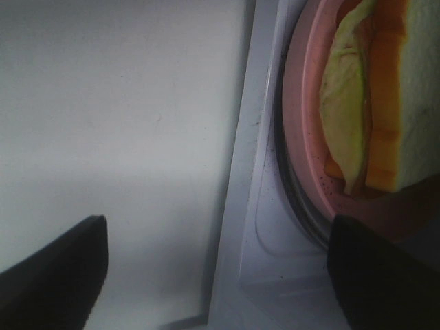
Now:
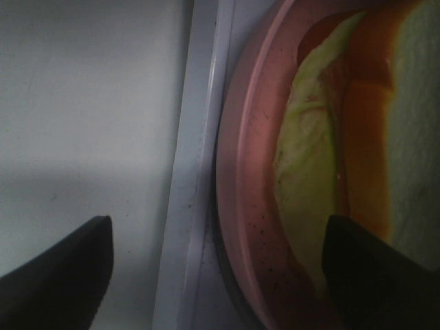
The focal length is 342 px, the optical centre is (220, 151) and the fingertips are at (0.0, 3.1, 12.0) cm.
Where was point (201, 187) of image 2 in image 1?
[266, 110]
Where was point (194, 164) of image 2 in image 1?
[260, 95]
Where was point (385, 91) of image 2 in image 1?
[400, 37]
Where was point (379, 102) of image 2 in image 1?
[396, 45]
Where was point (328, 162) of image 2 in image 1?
[359, 92]
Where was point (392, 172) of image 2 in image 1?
[404, 92]
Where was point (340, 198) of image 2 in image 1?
[366, 117]
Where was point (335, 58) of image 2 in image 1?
[365, 17]
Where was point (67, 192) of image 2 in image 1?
[168, 116]
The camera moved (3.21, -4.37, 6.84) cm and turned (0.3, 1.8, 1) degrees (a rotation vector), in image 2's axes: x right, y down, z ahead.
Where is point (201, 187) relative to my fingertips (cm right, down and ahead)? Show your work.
In image 1: (266, 110)
Lens distortion: small
Without the rotation = (266, 110) rotated by (-0.3, -1.8, -1) degrees = (254, 111)
Parallax in y = 111 − 187 = -76 px
Pixels from centre = 111 − 151 = -40 px
Depth = (focal length × move down − pixels from centre × move ahead) ÷ parallax = (342 × (-4.37) − (-40) × 6.84) ÷ (-76) = (-1494.54 − (-273.6)) ÷ (-76) = -1220.94 ÷ (-76) = 16.1 cm
Right of the camera = (x − centre x) × depth ÷ focal length = (201 − 220) × 16.1 ÷ 342 = -0.9 cm
Down from the camera = (y − centre y) × depth ÷ focal length = (187 − 151) × 16.1 ÷ 342 = 1.7 cm
From the fingertips = (right, down, depth) − fingertips = (-0.9, 1.7, 16.1) − (0.0, 3.1, 12.0) = (-0.9, -1.4, 4.1) cm
Between the fingers? no
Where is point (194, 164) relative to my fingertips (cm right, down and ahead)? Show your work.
In image 1: (260, 95)
Lens distortion: small
Without the rotation = (260, 95) rotated by (-0.3, -1.8, -1) degrees = (248, 96)
Parallax in y = 96 − 164 = -68 px
Pixels from centre = 96 − 151 = -55 px
Depth = (focal length × move down − pixels from centre × move ahead) ÷ parallax = (342 × (-4.37) − (-55) × 6.84) ÷ (-68) = (-1494.54 − (-376.2)) ÷ (-68) = -1118.34 ÷ (-68) = 16.4 cm
Right of the camera = (x − centre x) × depth ÷ focal length = (194 − 220) × 16.4 ÷ 342 = -1.2 cm
Down from the camera = (y − centre y) × depth ÷ focal length = (164 − 151) × 16.4 ÷ 342 = 0.6 cm
From the fingertips = (right, down, depth) − fingertips = (-1.2, 0.6, 16.4) − (0.0, 3.1, 12.0) = (-1.2, -2.5, 4.4) cm
Between the fingers? no
